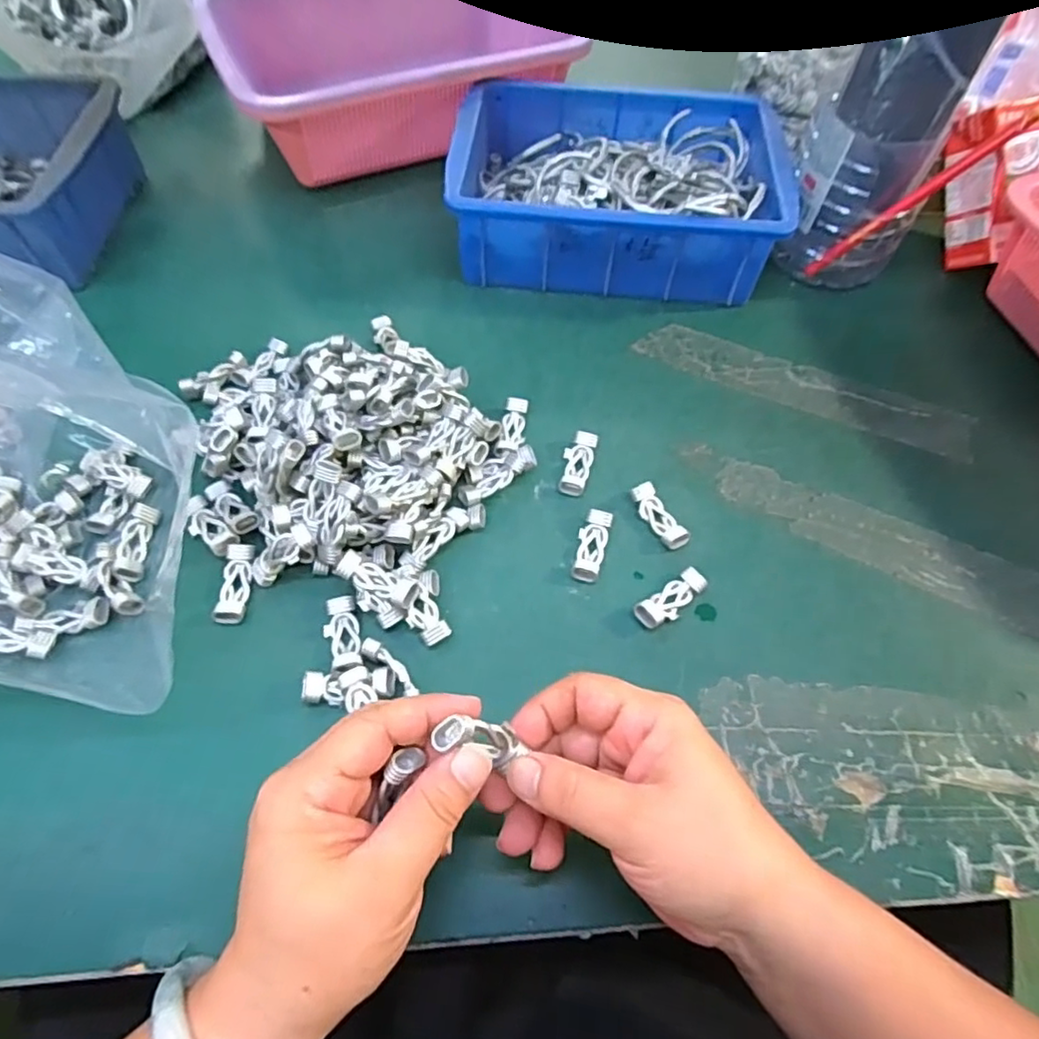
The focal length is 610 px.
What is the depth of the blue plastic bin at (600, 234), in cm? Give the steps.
Endpoints: (443, 181), (798, 206)
Real size ≈ 27.9 cm
Apparent size = √((798 − 443)² + (206 − 181)²) = 356 px
Depth = focal length × real size / apparent size = 610 × 27.9 / 356 = 47.8 cm
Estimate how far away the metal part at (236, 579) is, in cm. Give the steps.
Endpoints: (245, 544), (226, 625)
Real size ≈ 4.5 cm
Apparent size = √((245 − 226)² + (625 − 544)²) = 83 px
Depth = focal length × real size / apparent size = 610 × 4.5 / 83 = 33.1 cm
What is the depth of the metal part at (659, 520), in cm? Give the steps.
Endpoints: (635, 486), (681, 547)
Real size ≈ 4.6 cm
Apparent size = √((681 − 635)² + (547 − 486)²) = 76 px
Depth = focal length × real size / apparent size = 610 × 4.6 / 76 = 36.9 cm
